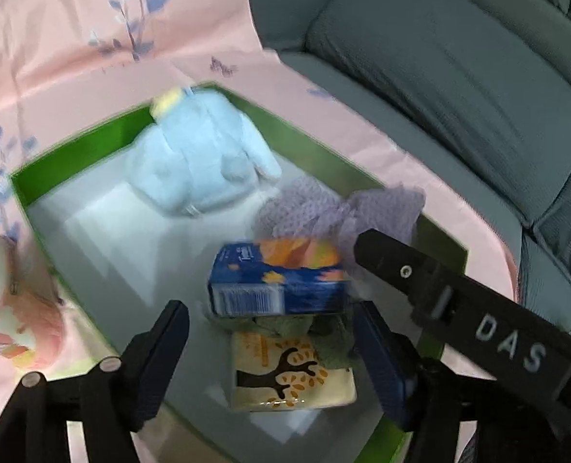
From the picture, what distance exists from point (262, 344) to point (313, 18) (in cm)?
75.8

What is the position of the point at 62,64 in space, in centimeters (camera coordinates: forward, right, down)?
(30.5, -34.0, -26.0)

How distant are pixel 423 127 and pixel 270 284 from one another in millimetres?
520

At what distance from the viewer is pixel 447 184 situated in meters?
0.414

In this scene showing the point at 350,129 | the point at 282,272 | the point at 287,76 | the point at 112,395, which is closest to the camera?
the point at 112,395

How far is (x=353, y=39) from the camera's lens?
541 mm

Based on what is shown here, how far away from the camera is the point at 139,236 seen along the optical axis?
20.7 centimetres

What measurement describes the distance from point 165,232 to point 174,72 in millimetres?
300

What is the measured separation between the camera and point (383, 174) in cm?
36.6

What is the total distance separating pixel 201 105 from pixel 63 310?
173mm

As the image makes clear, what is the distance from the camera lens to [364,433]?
159 millimetres

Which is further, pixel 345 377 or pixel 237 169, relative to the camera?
pixel 237 169

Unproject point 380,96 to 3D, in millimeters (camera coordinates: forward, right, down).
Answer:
(548, 198, -278)

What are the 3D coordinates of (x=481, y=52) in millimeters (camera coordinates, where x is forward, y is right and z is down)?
(425, 406, -365)

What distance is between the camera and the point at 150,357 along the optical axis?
76 mm

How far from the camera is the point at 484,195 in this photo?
1.463ft

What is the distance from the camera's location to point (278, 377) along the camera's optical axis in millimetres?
148

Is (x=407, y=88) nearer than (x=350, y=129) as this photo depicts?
No

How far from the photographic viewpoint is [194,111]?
0.610ft

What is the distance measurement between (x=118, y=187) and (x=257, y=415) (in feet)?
0.669

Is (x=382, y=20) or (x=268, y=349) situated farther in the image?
(x=382, y=20)

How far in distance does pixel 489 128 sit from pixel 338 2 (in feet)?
1.525

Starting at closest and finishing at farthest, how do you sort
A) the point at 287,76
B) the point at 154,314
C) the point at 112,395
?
the point at 112,395 → the point at 154,314 → the point at 287,76
